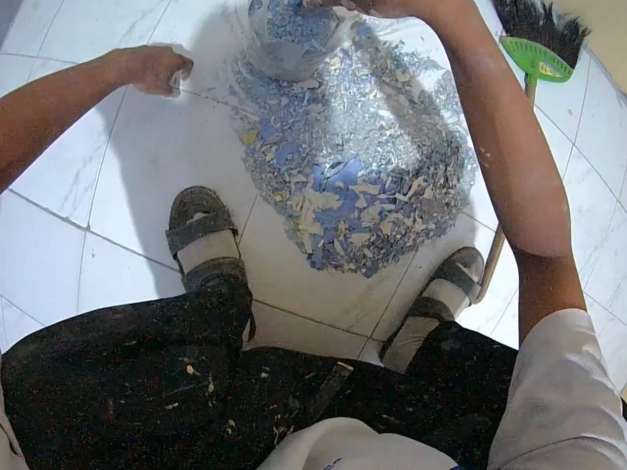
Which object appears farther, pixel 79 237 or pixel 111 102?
pixel 79 237

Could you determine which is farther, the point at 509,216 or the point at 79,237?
the point at 79,237

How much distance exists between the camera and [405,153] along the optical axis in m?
0.468

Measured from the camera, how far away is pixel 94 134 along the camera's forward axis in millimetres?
435

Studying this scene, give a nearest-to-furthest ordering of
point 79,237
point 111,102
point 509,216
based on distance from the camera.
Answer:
1. point 509,216
2. point 111,102
3. point 79,237

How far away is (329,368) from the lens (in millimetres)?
415

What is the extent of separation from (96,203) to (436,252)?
0.631 meters

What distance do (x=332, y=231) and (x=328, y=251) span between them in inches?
1.43

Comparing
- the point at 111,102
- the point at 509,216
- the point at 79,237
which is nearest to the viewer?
the point at 509,216

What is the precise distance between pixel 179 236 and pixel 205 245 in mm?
50

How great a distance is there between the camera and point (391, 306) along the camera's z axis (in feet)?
1.852

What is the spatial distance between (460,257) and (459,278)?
40 mm

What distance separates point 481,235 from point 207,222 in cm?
50.5

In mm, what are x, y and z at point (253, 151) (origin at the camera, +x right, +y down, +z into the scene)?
(-94, -132, 475)

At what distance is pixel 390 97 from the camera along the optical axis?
474 mm

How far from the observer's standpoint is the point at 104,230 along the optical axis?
18.76 inches

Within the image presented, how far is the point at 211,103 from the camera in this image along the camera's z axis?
0.452 metres

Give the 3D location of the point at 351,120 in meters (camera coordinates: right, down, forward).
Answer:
(0.060, -0.181, 0.469)

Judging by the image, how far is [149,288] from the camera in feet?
1.659

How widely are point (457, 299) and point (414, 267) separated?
0.349 feet

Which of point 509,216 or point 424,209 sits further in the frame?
point 424,209

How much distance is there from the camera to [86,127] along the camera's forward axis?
426mm

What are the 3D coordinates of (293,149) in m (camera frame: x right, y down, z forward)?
(-0.030, -0.127, 0.451)
